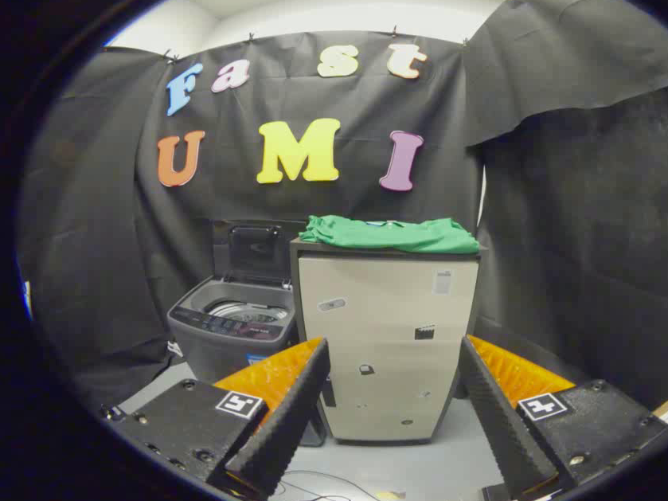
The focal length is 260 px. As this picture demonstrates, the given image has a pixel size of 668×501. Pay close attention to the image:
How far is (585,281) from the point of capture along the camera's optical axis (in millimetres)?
396

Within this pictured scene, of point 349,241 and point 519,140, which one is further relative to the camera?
point 519,140

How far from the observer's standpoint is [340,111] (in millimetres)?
944

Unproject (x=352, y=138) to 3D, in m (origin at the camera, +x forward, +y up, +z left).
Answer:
(0.979, 0.534, -0.053)

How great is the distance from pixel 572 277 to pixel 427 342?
1.456 feet

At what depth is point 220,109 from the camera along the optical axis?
982 mm

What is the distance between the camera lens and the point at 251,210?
111.4 cm

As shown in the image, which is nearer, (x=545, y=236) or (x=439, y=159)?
(x=545, y=236)

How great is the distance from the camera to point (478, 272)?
43.1 cm

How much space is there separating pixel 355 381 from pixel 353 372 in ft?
0.12

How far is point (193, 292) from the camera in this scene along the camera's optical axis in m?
0.73

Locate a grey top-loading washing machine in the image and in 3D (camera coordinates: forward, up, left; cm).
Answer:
(234,330), at (55.0, -21.2, 24.8)

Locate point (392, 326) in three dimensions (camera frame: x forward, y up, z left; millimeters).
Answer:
(477, -172, -108)

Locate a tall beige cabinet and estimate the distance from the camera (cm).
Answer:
(387, 341), 48.7 cm

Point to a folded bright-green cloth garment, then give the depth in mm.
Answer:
[388,233], 527 mm

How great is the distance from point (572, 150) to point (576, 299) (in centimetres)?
46.2

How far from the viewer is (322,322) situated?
1.606 ft

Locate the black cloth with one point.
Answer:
(624, 254)

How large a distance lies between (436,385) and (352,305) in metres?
0.34

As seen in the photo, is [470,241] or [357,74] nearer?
[470,241]

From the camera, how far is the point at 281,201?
1086 millimetres
